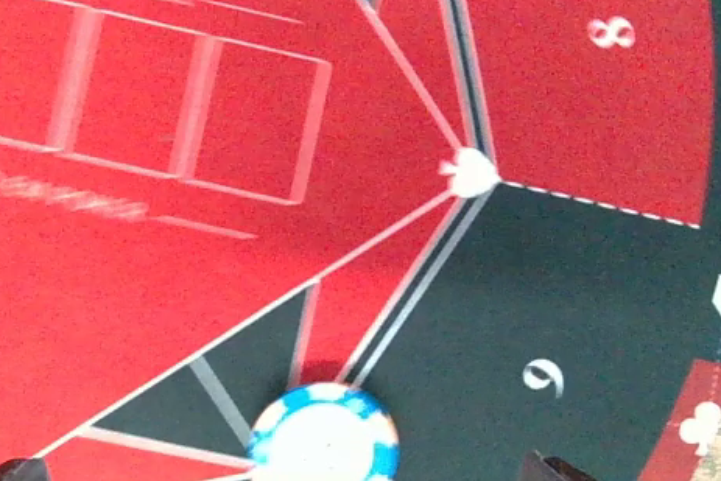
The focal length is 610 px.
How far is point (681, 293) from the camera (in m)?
0.194
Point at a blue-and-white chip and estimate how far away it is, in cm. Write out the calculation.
Position in the image: (323, 447)
Opposite edges: (249, 454), (397, 454)
Apparent size = 397 − 249 = 148 px
Actual size ≈ 4.4 cm
Depth = focal length × actual size ÷ apparent size = 610 × 4.4 ÷ 148 = 18.1 cm
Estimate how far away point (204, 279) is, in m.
0.186
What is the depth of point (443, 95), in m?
0.191
